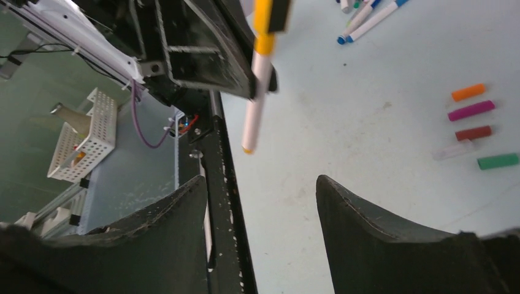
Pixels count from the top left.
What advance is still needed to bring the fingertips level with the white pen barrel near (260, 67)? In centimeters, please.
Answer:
3.3 cm
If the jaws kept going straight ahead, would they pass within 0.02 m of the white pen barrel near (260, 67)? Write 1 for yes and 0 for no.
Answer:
0
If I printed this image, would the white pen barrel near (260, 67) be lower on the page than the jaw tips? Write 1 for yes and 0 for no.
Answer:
0
